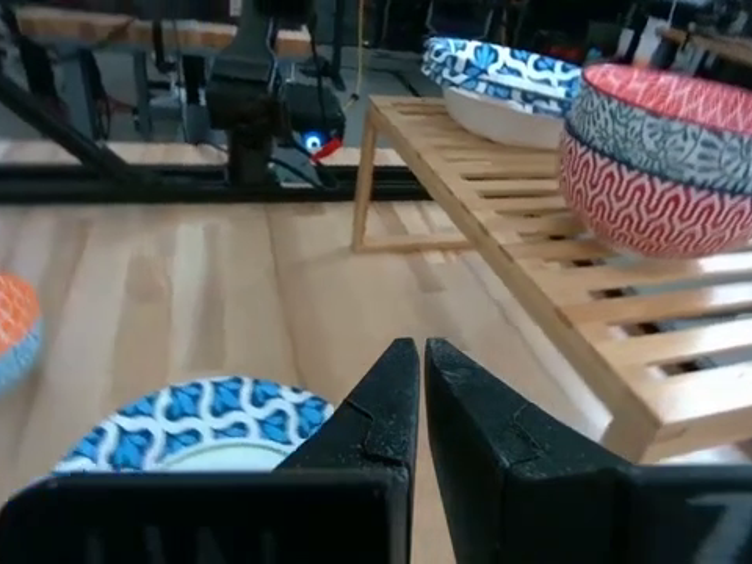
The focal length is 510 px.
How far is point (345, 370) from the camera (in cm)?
42.1
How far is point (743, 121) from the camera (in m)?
0.285
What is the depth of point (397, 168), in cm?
73.1
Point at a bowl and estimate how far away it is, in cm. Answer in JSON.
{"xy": [657, 218], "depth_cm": 24.5}
